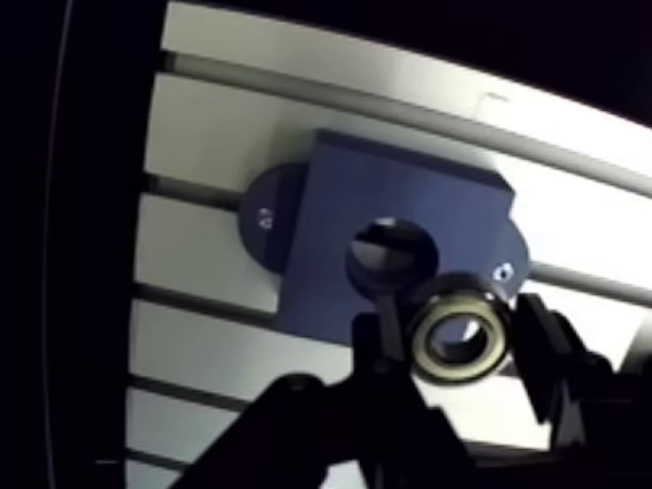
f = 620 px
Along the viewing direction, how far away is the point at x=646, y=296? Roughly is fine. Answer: 268 millimeters.
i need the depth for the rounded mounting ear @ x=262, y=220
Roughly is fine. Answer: 238 millimeters.
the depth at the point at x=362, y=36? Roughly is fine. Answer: 223 millimeters.
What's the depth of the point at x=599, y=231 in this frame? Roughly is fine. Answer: 248 millimeters.
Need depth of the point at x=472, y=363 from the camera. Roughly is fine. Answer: 173 millimeters.
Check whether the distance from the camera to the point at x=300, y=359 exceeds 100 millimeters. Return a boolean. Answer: True
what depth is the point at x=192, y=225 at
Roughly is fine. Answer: 252 millimeters.
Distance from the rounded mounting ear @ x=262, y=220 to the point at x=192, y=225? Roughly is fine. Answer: 34 millimeters.
